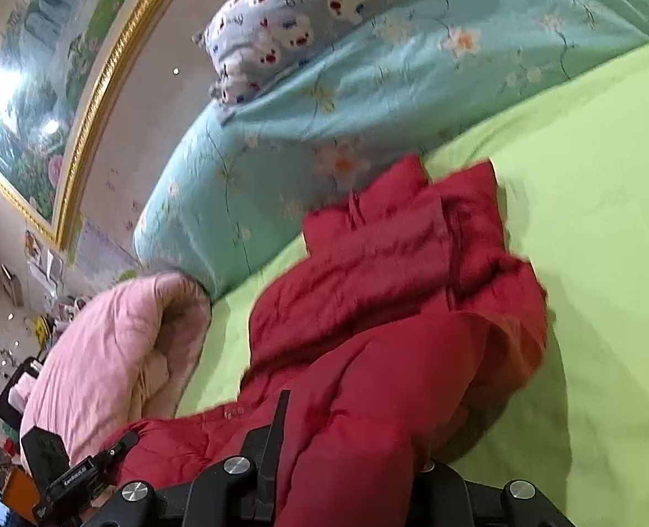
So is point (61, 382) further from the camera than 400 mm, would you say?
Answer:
Yes.
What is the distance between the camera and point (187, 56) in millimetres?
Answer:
712
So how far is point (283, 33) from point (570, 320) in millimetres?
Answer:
614
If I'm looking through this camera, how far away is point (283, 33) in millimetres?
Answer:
519
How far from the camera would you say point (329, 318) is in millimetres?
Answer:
388
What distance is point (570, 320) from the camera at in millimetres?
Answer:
220
